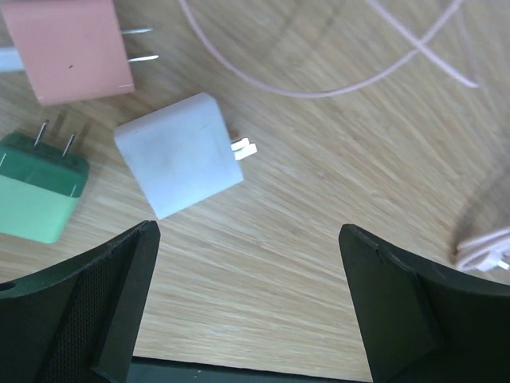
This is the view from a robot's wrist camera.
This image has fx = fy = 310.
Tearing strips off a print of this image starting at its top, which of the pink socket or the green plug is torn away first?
The pink socket.
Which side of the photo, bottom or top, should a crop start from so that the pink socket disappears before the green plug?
Top.
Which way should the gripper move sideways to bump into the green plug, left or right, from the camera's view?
Left.
